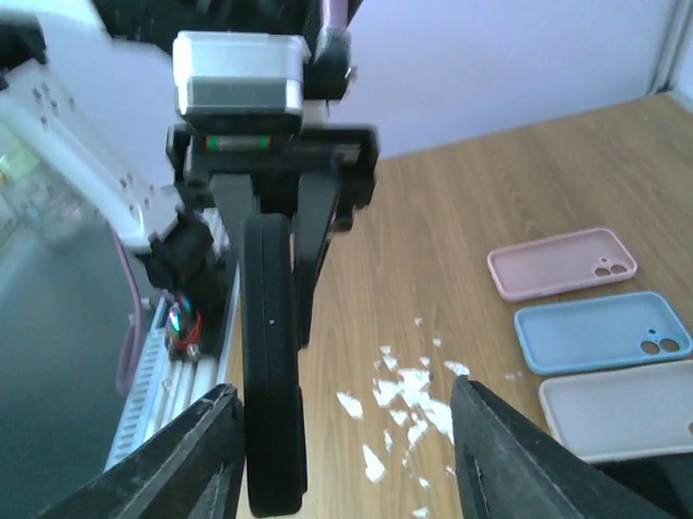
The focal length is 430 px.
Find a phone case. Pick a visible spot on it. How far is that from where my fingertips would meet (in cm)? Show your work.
Where the fingertips would meet: pixel (350, 406), depth: about 9.6 cm
Phone case: pixel (561, 264), depth: about 49.8 cm
Ahead = object depth - fingertip depth = 49.8 - 9.6 = 40.2 cm
Right of the fingertips: about 25.2 cm
Down from the fingertips: about -2.9 cm
Total distance = sqrt(ahead^2 + right^2 + down^2) = sqrt(40.2^2 + 25.2^2 + (-2.9)^2) = 47.5 cm
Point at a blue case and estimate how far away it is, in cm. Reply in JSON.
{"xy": [636, 329], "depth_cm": 42.5}
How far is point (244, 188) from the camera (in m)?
0.191
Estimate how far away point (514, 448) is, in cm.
6.6
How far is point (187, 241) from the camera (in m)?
0.507
